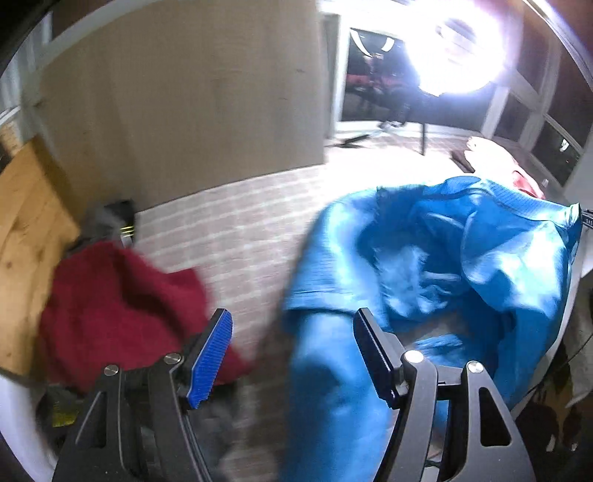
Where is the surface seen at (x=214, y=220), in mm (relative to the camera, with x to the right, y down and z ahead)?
(-128, -46, 347)

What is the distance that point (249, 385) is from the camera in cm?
21.0

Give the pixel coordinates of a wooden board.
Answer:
(26, 238)

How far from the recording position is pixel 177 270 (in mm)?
291

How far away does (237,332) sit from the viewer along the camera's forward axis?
0.811 feet

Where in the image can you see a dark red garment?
(122, 311)

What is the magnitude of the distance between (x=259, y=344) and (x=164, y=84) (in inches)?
16.08

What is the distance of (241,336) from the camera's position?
24.4cm

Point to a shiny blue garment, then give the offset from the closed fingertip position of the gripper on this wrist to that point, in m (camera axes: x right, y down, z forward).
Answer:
[445,259], offset (0.209, -0.020, 0.136)

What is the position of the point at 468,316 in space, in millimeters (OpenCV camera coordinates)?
(241, 94, 239)

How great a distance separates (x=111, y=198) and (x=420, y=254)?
54.3cm

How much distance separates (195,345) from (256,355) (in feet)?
0.56

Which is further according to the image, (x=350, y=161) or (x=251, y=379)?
(x=350, y=161)

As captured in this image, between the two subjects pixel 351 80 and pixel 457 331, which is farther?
pixel 351 80

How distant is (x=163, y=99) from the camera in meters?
0.27

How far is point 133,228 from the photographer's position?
1.082 feet

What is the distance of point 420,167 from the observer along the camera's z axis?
45.8 cm

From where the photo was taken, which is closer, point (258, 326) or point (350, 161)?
point (258, 326)

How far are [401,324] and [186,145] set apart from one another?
0.43 metres

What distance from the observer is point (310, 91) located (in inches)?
13.99
